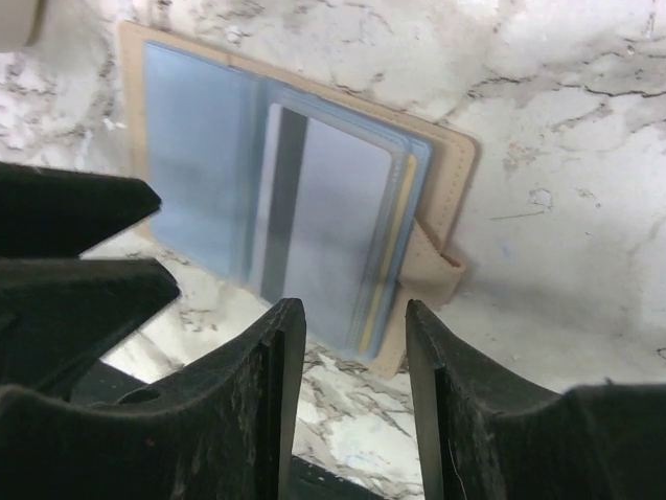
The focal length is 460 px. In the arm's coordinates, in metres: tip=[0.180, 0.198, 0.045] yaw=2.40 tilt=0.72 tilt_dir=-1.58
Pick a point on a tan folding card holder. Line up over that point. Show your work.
Tan folding card holder: at (433, 270)
Spot straight below the gripper: (388, 282)
Offset right in the picture ≈ 0.016 m
Offset up in the picture ≈ 0.006 m
Picture right, in the arm's axes = (cos(yaw), sin(yaw)) = (cos(2.40), sin(2.40)) = (-0.737, 0.675)
Picture up, in the arm's axes = (-sin(yaw), cos(yaw)) = (-0.675, -0.737)
Move = offset right × picture right + offset up × picture up = 0.016 × (-0.737, 0.675) + 0.006 × (-0.675, -0.737) = (-0.016, 0.006) m
New position = tip + move = (0.180, 0.198) + (-0.016, 0.006) = (0.164, 0.204) m
Distance to move = √((-0.016)² + 0.006²) = 0.017 m
Already lined up (within 0.02 m)? 0.017 < 0.02, so yes
